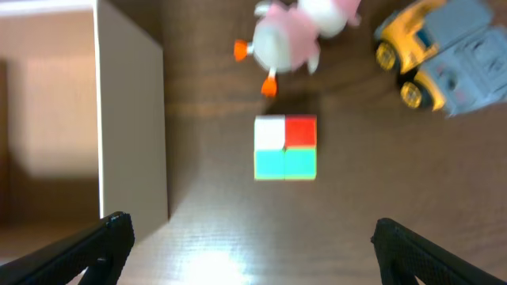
Q: By how much, and which way, is the truck at [440, 46] off to the side of the gripper? Report lengths in millimetres.
A: right 136
Q: what's the forward distance to the truck at [440, 46] from the fingertips along the approach axis
Report lengths in millimetres.
A: 125
Q: Using the camera on my hand, how far up or down is the truck at [440, 46] from where I point? Report lengths in millimetres.
A: up 57
